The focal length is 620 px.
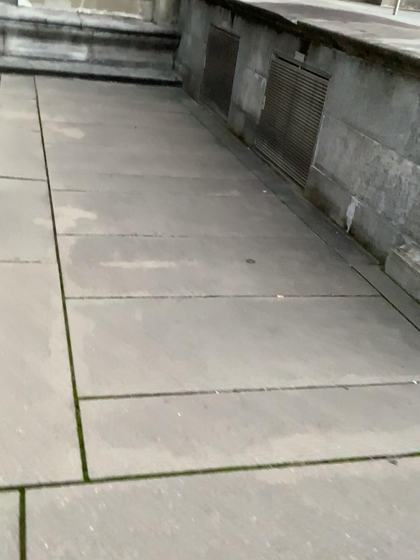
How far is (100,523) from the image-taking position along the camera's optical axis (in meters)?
1.78

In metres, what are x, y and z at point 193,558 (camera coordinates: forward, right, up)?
(1.73, -0.04, -0.75)

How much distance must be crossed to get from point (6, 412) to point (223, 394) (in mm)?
802

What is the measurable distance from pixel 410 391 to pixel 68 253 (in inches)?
71.6

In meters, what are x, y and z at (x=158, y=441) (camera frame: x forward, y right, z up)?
(2.12, -0.17, -0.54)

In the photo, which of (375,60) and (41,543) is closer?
(41,543)

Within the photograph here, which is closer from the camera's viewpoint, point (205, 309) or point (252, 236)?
point (205, 309)

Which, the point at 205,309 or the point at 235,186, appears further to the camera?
the point at 235,186

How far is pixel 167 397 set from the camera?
2.35 m

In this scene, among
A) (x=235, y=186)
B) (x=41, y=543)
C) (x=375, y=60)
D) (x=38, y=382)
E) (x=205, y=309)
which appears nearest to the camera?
(x=41, y=543)

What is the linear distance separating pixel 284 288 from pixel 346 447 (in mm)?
1171

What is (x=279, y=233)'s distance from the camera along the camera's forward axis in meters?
4.00

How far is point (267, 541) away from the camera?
5.98 feet

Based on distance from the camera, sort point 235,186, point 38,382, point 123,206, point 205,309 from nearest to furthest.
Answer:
point 38,382, point 205,309, point 123,206, point 235,186

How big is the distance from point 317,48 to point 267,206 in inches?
48.7

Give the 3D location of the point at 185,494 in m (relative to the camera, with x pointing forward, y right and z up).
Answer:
(1.93, -0.08, -0.65)

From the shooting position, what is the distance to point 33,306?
2760 millimetres

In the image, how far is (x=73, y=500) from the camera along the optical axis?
6.04 ft

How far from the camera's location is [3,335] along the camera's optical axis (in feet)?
8.29

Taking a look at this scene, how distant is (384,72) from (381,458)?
8.07 ft

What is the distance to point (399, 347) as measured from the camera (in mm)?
2913

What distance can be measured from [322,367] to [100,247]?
1.42 meters

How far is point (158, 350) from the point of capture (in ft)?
8.57
